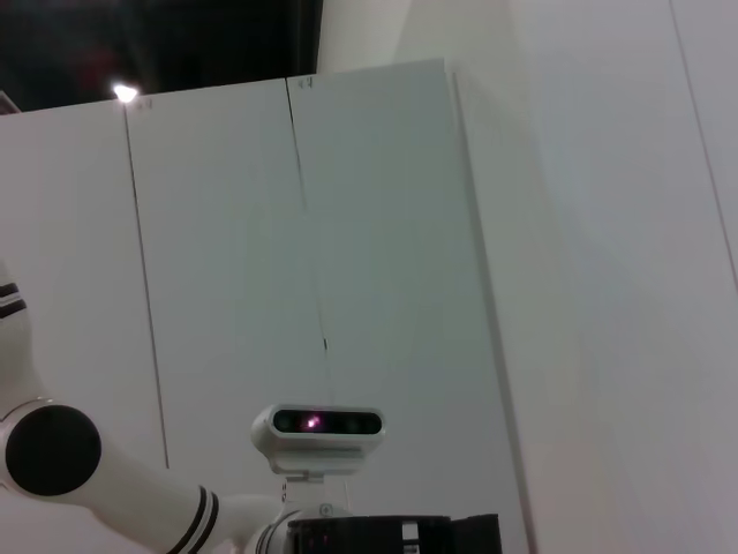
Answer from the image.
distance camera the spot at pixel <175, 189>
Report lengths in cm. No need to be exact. 147 cm
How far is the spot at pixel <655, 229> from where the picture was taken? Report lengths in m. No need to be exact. 0.80 m
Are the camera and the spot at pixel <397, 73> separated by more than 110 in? no
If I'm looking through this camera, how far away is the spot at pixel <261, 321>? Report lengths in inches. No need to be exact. 56 in
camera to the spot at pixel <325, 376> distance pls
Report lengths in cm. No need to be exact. 140 cm
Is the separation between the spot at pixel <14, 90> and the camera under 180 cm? no
